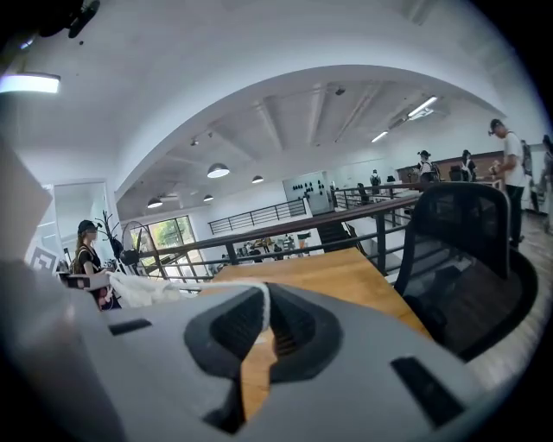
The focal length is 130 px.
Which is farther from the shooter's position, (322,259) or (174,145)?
(174,145)

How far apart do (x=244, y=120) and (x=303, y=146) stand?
10.748 ft

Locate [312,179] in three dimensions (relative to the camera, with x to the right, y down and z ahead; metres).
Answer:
(2.219, -2.073, 6.344)

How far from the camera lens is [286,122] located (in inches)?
141.68

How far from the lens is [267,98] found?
97.31 inches

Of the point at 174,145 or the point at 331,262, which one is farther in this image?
the point at 174,145

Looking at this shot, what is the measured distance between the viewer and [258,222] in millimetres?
6863

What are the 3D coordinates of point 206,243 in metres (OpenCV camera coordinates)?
(-0.605, 0.221, 1.198)

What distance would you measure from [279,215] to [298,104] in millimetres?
4810

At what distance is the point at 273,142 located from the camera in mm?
4692

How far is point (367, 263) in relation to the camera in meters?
0.58

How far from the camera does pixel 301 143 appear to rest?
5272 millimetres

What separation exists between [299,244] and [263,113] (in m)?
5.56

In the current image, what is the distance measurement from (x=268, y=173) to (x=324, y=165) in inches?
105.30

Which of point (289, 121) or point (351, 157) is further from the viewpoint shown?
point (351, 157)

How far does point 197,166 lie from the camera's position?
446.3cm

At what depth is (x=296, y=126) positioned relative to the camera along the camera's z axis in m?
3.91

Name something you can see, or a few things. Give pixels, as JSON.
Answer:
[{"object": "bag", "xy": [142, 288]}]
